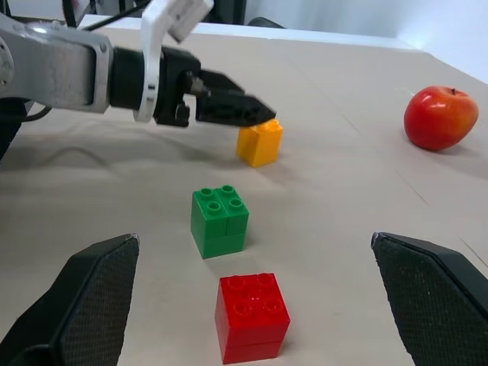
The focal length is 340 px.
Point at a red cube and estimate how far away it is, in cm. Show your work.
Position in the image: (252, 316)
Edges: (246, 275), (258, 360)
Size in the image = √((258 - 246)² + (360 - 275)²) = 86 px
Physical size ≈ 4.9 cm
Distance = focal length · physical size / size in the image = 340 · 4.9 / 86 = 19.4 cm
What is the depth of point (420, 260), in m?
0.079
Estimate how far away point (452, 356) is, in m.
0.069
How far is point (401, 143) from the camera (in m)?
0.421
